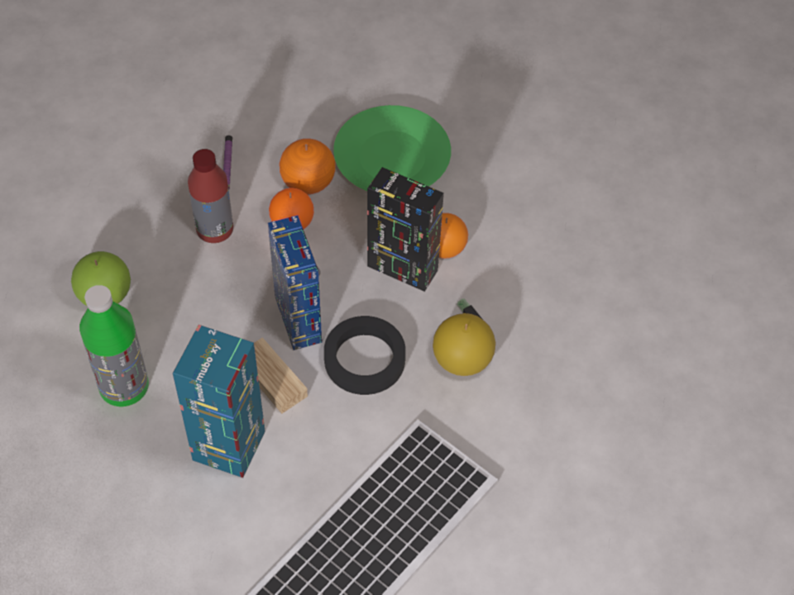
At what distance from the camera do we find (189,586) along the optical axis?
5.336ft

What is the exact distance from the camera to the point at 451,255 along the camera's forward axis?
187.2 cm

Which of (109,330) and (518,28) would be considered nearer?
(109,330)

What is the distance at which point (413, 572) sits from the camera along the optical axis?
162.8cm

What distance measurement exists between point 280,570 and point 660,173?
31.95 inches

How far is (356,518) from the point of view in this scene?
1.66m

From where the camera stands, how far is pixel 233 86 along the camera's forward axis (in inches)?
81.45

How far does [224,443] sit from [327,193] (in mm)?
464

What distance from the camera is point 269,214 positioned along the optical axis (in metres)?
1.94

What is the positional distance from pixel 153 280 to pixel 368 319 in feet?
1.00

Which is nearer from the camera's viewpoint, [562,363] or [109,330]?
[109,330]

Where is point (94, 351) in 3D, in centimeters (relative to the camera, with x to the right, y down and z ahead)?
(-36.3, 6.5, 165.2)

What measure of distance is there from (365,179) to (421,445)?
433 millimetres

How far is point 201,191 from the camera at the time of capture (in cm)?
181.4

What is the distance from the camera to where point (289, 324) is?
1.77 m

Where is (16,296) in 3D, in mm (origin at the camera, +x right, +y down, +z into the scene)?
(-512, -2, 1851)

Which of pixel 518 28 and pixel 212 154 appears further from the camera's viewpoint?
pixel 518 28
